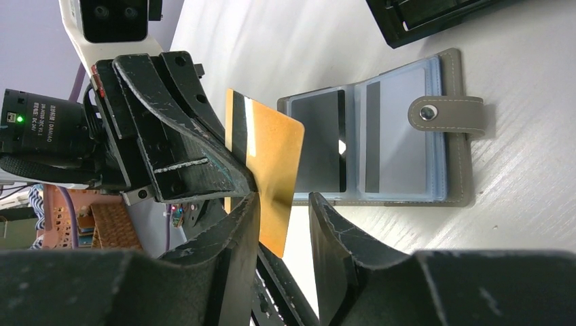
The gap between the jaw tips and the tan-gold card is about 3.3 centimetres.
